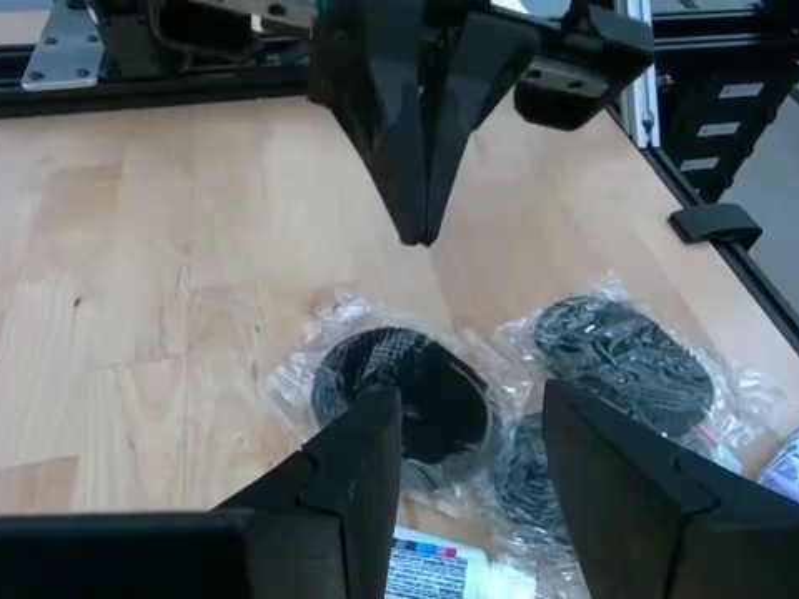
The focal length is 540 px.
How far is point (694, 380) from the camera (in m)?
0.262
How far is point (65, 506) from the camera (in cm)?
22.7
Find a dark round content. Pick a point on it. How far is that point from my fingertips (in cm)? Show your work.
Where the fingertips would meet: pixel (468, 399), depth ≈ 11.0 cm
Dark round content: pixel (605, 346), depth ≈ 27.6 cm
Forward = object depth - fingertip depth = 27.6 - 11.0 = 16.6 cm
Right of the fingertips ≈ 8.5 cm
Down from the fingertips ≈ 0.3 cm
Total distance = √(forward² + right² + down²) = √(16.6² + 8.5² + 0.3²) = 18.7 cm
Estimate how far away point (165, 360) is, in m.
0.274
